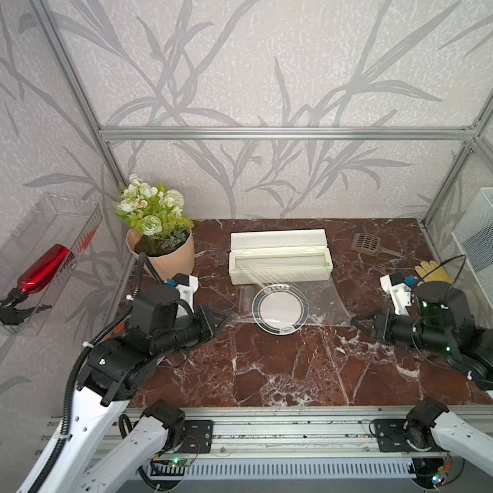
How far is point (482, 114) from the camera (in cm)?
92.0
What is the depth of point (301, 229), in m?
1.212
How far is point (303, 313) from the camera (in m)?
0.961
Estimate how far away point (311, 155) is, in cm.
105.6
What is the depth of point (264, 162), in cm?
107.6
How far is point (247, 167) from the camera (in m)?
1.083
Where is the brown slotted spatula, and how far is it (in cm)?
(361, 242), 114.7 cm
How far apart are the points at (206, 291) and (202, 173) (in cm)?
42.8
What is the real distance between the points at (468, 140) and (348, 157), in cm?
37.5
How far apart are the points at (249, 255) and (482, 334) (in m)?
0.708
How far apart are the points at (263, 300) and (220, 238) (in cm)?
33.0
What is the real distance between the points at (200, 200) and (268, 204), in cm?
27.2
